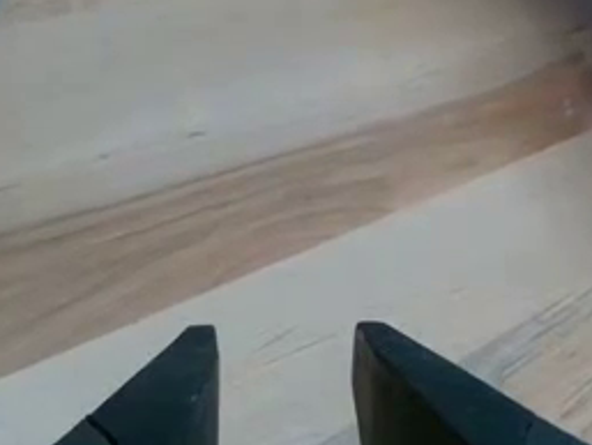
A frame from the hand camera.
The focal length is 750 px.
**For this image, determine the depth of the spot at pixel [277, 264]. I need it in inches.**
around 7.3 in

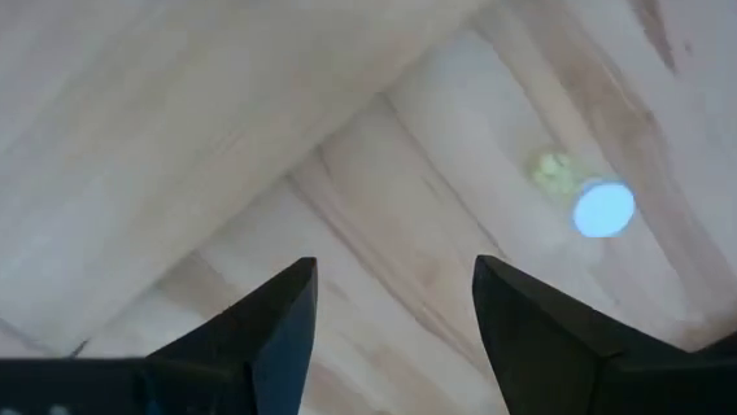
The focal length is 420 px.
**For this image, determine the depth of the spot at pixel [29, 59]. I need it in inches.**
around 6.5 in

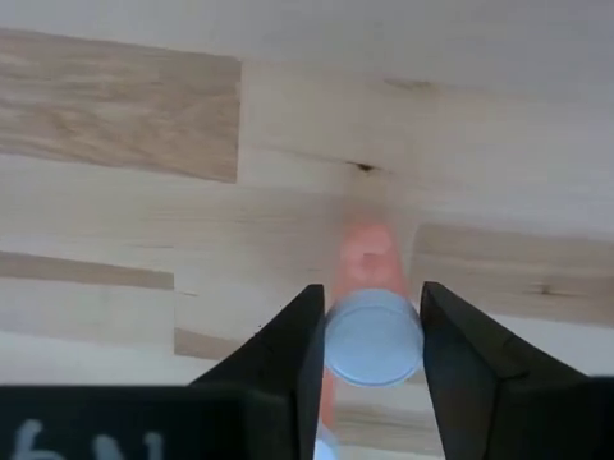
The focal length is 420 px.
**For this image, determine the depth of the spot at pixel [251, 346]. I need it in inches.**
around 2.8 in

